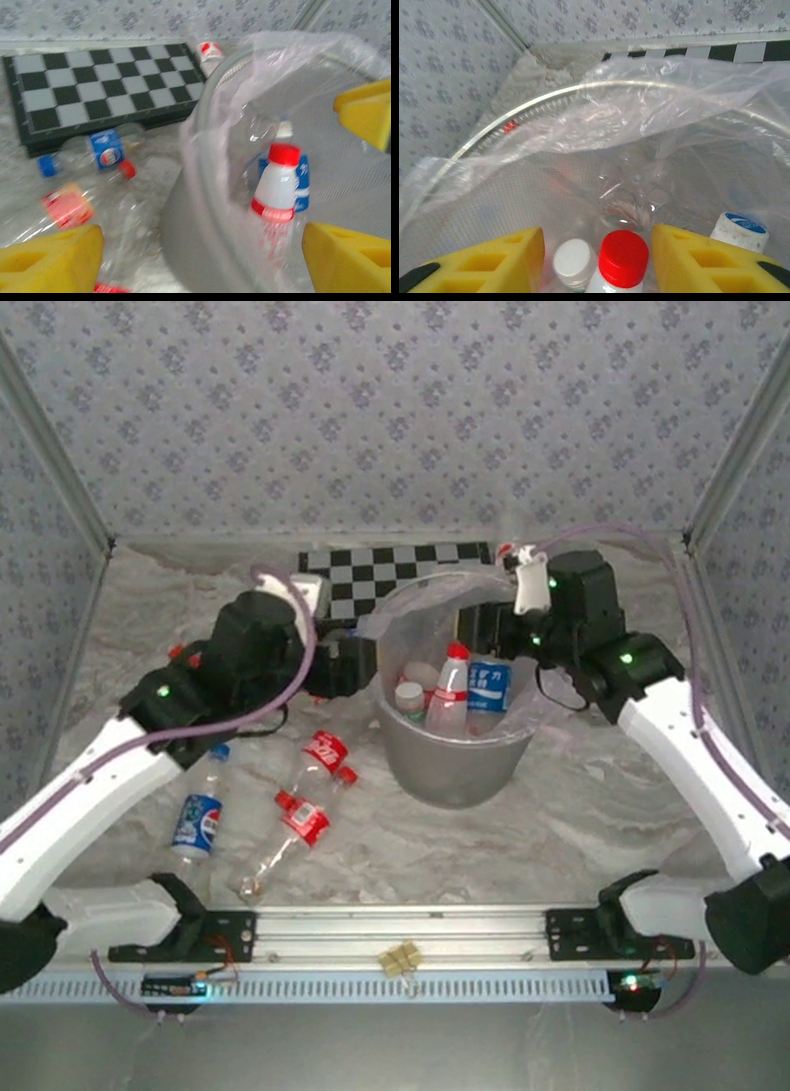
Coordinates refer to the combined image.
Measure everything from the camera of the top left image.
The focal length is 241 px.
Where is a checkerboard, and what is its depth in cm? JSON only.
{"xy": [98, 85], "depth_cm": 42.6}
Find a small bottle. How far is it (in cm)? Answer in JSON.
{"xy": [210, 52], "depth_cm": 53.3}
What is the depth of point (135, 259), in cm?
34.8
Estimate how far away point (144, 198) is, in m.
0.396
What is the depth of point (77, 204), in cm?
30.7
